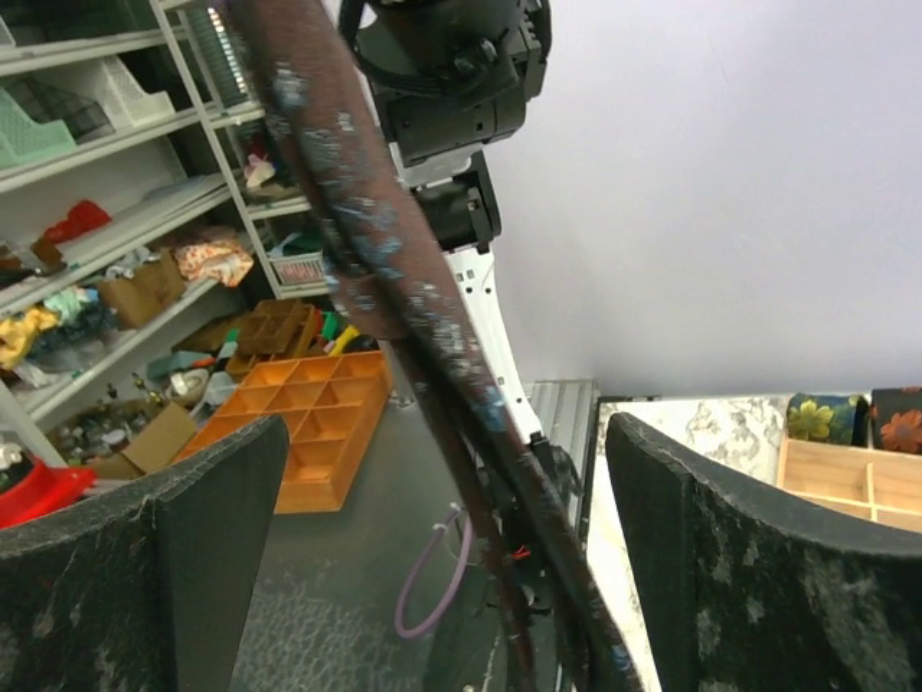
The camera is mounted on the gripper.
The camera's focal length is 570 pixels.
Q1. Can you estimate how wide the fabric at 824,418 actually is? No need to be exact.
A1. Close to 5 cm.

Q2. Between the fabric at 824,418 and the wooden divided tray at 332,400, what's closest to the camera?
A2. I'd say the fabric.

